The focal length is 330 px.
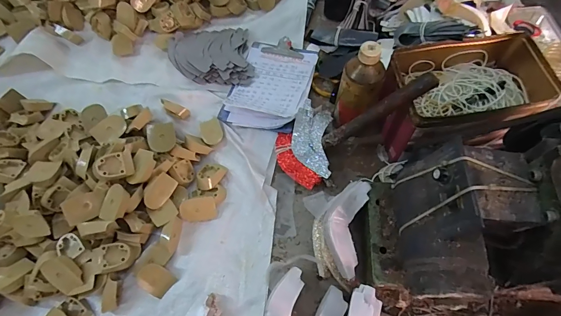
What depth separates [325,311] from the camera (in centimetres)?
46.9

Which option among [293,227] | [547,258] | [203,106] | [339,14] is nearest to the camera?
[547,258]

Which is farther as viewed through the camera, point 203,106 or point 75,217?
point 203,106

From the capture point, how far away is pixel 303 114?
0.595 meters

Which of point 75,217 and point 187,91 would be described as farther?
point 187,91

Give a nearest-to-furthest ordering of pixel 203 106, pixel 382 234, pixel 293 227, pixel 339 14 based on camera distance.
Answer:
pixel 382 234 → pixel 293 227 → pixel 203 106 → pixel 339 14

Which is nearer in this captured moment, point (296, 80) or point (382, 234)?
point (382, 234)

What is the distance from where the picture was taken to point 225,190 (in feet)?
1.921

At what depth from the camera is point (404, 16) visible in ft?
2.243

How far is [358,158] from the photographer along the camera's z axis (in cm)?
61.3

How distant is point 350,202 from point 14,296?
50.8cm

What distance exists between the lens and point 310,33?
0.751 meters

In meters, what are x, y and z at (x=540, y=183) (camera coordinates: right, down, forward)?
(0.277, 0.027, 0.355)

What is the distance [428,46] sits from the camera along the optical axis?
0.544 metres

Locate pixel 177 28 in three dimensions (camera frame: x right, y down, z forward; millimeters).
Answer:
(-234, -292, 753)

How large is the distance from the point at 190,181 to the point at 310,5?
19.51 inches

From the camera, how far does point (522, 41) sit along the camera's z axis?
539mm

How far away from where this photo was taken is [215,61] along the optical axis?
0.677 metres

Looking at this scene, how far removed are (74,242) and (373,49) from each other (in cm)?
52.5

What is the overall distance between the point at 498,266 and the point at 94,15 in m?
0.905

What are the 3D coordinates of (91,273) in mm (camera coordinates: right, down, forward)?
(-274, 167, 482)

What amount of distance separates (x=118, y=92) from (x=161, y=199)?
0.998ft

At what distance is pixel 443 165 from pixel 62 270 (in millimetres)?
526
